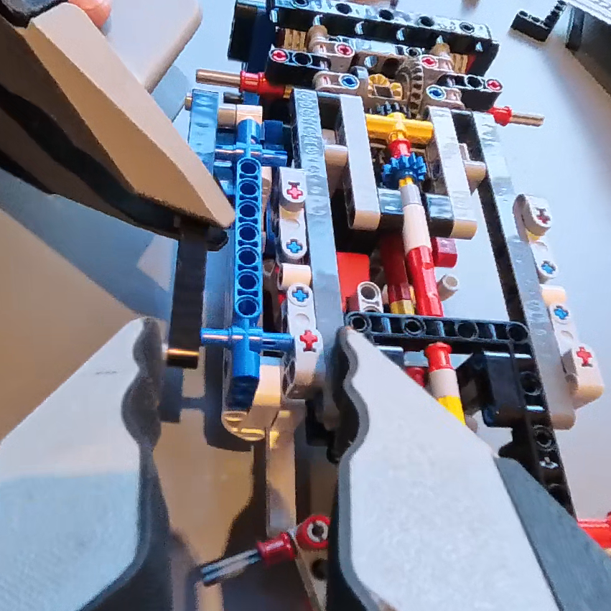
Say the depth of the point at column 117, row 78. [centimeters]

15cm.

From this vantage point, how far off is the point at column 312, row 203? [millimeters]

174mm.

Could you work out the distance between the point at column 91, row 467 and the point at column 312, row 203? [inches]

4in.

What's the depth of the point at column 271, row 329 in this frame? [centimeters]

16cm.

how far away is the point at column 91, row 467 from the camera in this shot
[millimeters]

84mm.

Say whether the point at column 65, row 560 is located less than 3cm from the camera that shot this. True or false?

False.

